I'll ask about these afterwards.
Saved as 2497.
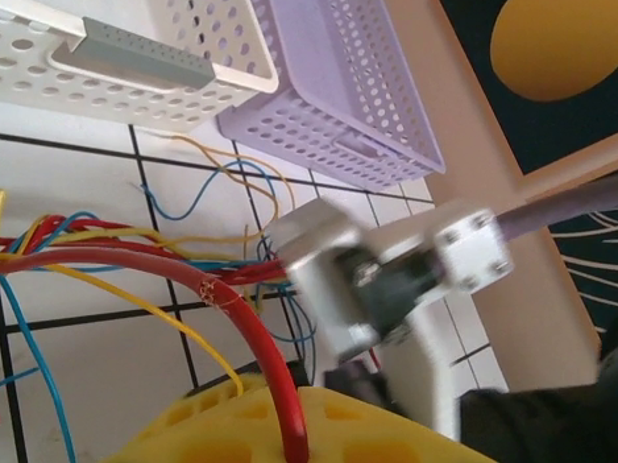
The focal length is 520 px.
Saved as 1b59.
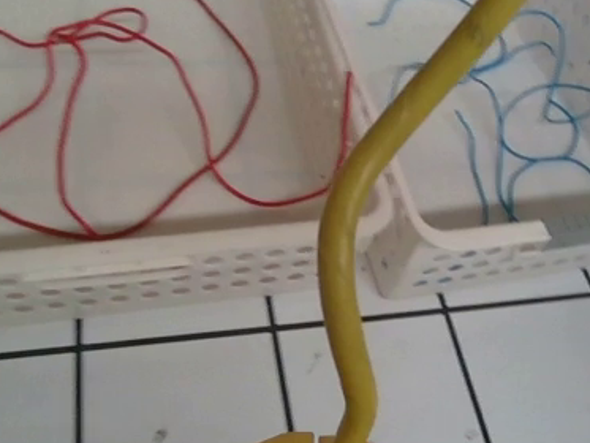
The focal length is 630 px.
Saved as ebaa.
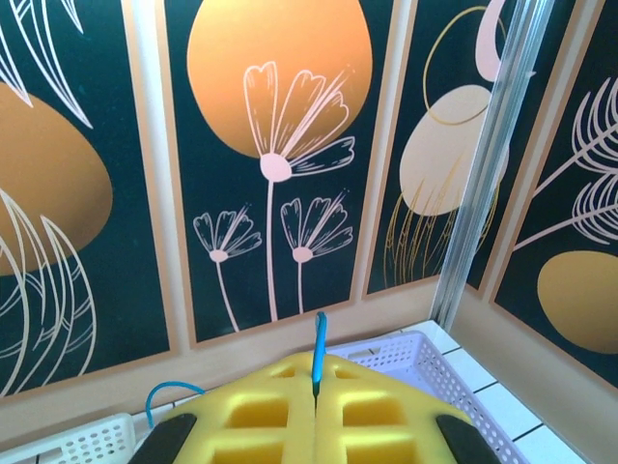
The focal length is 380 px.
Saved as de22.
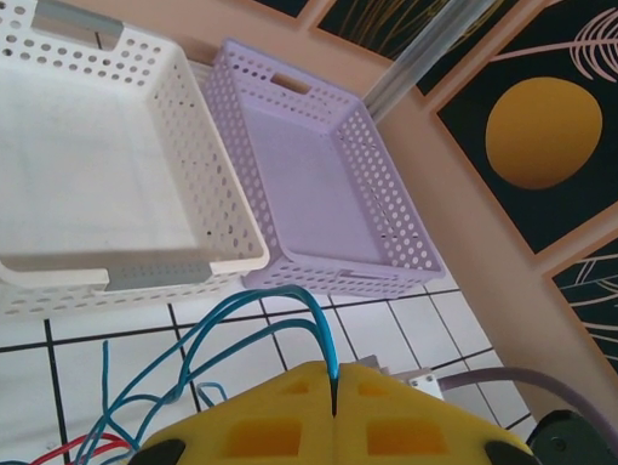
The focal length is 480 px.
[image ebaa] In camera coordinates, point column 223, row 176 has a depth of 531 millimetres.
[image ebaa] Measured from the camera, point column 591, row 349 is 651 millimetres away.
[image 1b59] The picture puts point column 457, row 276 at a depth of 337 millimetres.
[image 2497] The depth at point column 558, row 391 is 194 millimetres.
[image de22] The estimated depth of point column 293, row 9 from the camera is 692 millimetres.
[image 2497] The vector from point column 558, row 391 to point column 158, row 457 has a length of 170 millimetres.
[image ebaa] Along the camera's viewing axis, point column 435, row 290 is 904 millimetres out.
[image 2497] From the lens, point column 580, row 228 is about 691 millimetres away.
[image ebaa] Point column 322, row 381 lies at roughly 77 millimetres from the camera.
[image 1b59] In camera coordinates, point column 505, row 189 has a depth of 409 millimetres.
